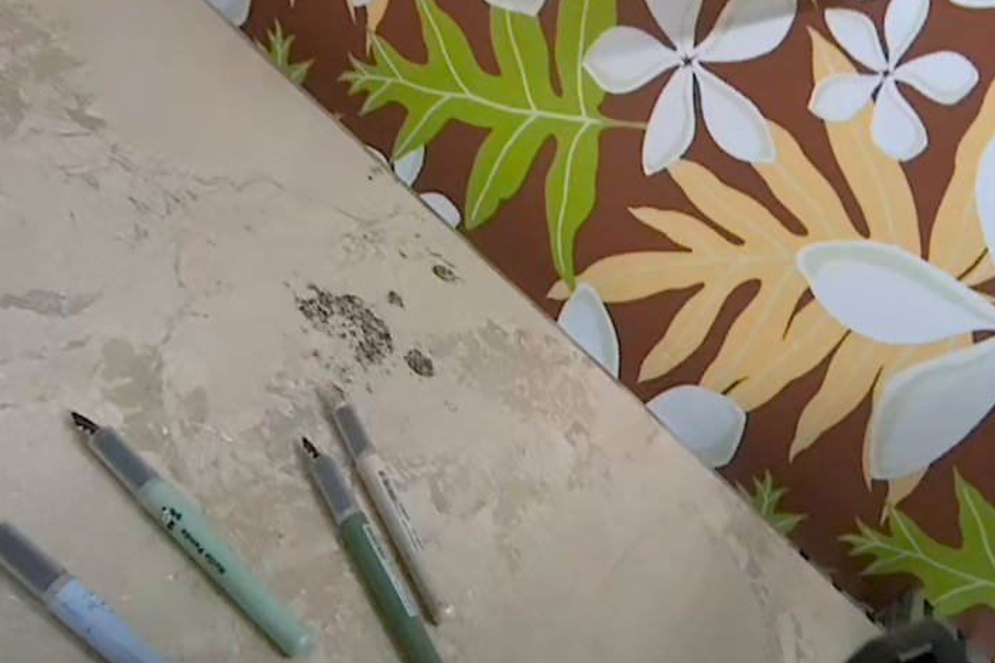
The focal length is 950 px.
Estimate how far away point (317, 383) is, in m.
0.47
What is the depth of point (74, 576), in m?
0.31
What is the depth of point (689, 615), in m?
0.51
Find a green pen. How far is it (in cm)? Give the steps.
Pixel: (150, 489)
Edge pixels: (87, 417), (307, 651)
Apparent span = √((307 - 87)² + (651 - 417)²) = 321 px
True span ≈ 11.8 cm
Depth = focal length · true span / apparent span = 950 · 11.8 / 321 = 34.9 cm
